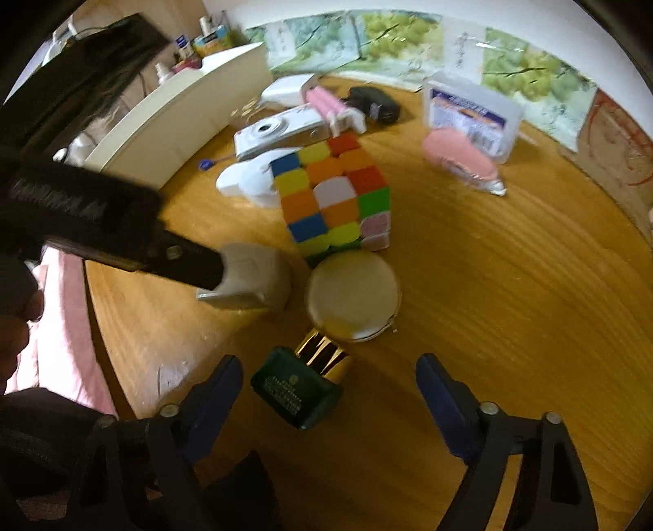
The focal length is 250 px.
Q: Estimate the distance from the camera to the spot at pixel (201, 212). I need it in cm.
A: 21.0
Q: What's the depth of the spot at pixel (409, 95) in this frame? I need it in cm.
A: 22.6
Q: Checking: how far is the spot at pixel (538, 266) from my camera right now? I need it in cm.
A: 13.5
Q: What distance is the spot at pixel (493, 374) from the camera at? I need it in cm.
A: 12.1
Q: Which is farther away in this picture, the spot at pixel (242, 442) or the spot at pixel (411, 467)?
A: spot at pixel (242, 442)
